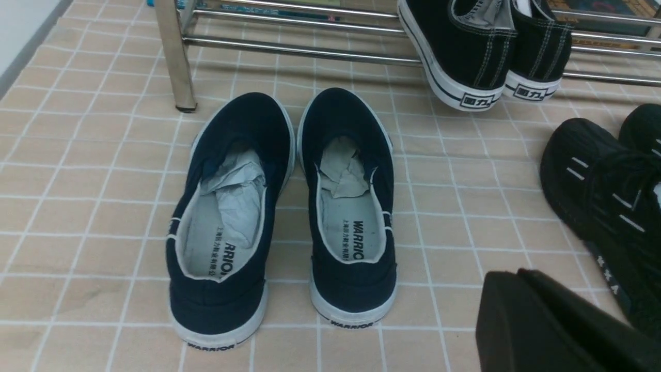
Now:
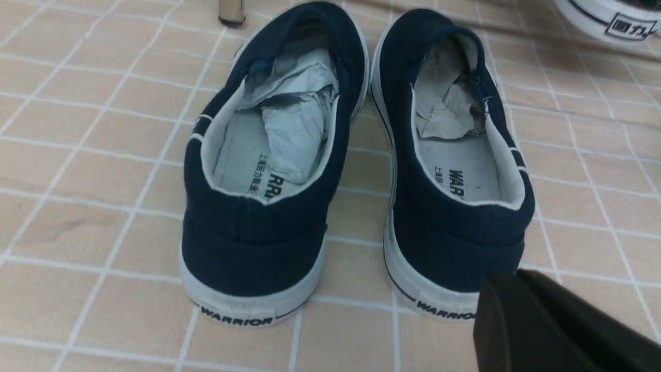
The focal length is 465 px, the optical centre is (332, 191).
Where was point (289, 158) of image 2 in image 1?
[238, 230]
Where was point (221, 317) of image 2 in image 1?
[201, 347]
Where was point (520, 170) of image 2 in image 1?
[386, 229]
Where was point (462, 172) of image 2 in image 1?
[362, 222]
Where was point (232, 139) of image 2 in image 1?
[196, 219]
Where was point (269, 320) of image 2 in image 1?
[233, 346]
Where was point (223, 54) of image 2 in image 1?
[184, 138]
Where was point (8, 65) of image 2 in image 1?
[19, 171]
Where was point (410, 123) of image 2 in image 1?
[316, 202]
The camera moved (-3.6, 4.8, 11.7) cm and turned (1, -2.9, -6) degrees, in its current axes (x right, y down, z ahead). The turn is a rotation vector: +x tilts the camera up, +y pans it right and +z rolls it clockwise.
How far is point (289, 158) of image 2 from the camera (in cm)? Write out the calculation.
Match in image 1: (238, 230)
Lens distortion: small
Corrected for the turn = (238, 230) rotated by (-1, 2.9, 6) degrees = (258, 229)
Disparity in y = 229 - 158 = 71 px
Pixels from centre = 229 - 191 = 38 px
Depth = (focal length * move down - pixels from centre * move ahead) / disparity = (465 * 4.8 - 38 * 11.7) / 71 = (2232 - 444.6) / 71 = 1787.4 / 71 = 25.2 cm
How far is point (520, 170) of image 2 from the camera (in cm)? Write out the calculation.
Match in image 1: (386, 229)
Lens distortion: small
Corrected for the turn = (386, 229) rotated by (-1, 2.9, 6) degrees = (405, 244)
Disparity in x = 405 - 520 = -115 px
Pixels from centre = 405 - 332 = 73 px
Depth = (focal length * move right - pixels from centre * move ahead) / disparity = (465 * (-3.6) - 73 * 11.7) / (-115) = (-1674 - 854.1) / (-115) = -2528.1 / (-115) = 22.0 cm
